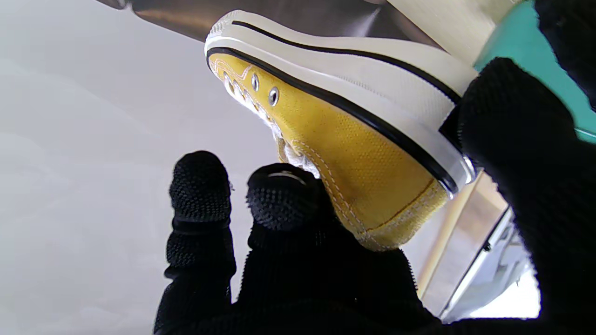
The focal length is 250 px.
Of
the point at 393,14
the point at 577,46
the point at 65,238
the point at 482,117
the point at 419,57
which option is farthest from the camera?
the point at 393,14

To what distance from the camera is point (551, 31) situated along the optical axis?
0.18 meters

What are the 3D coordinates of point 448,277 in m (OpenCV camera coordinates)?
(0.564, 0.438, 0.989)

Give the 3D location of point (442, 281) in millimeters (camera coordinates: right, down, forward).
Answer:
(535, 453, 983)

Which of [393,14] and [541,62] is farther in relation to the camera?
[393,14]

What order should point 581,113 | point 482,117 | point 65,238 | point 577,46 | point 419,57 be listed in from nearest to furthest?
point 482,117, point 419,57, point 577,46, point 581,113, point 65,238

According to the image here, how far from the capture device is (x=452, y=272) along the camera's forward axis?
38.76 inches

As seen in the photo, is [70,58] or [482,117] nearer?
[482,117]

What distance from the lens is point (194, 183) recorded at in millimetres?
90

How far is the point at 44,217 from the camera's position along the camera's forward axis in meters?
0.36

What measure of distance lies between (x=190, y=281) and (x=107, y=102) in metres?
0.35

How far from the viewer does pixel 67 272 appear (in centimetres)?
39.4

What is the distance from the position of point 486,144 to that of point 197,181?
87 mm

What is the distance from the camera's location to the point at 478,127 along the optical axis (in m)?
0.06

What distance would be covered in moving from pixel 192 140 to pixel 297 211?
1.206 feet

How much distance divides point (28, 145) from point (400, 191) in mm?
457

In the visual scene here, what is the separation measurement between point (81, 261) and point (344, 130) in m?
0.51

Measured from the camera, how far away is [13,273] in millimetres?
360

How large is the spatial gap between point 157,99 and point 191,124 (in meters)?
0.06

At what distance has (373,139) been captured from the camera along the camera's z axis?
8.5 centimetres

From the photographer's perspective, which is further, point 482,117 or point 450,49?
point 450,49

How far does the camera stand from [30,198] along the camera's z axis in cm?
34.3

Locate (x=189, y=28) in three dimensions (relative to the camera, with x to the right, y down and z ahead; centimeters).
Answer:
(-16.0, -19.1, 35.1)
